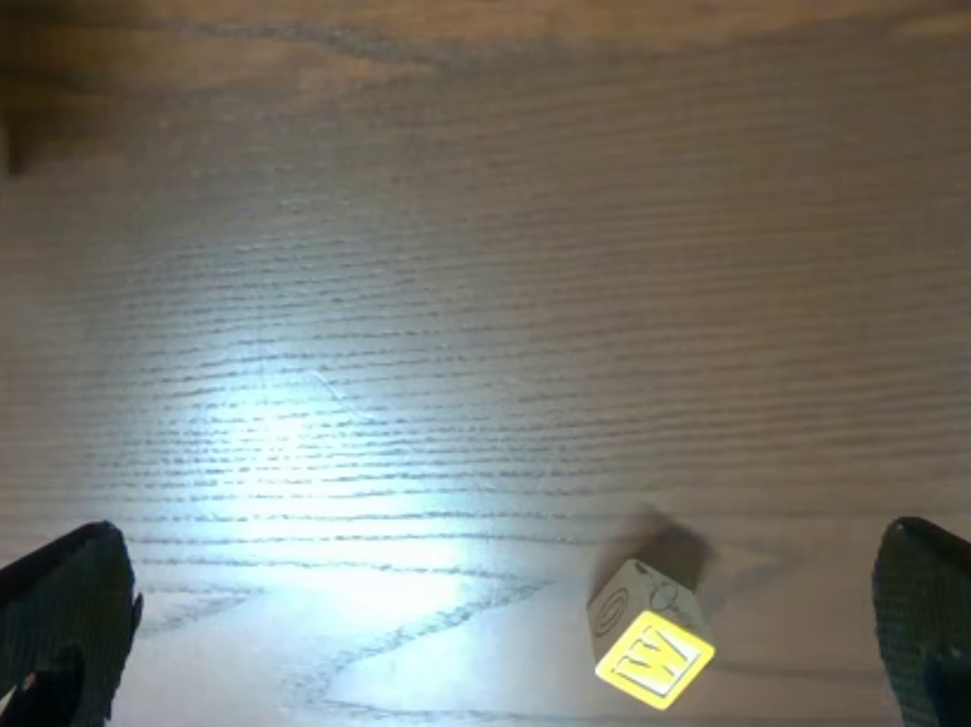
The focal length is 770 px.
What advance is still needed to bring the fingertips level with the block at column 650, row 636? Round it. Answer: 0.11m
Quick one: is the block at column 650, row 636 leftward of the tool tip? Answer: No
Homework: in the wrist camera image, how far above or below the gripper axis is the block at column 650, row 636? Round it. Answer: Down: 0.13m
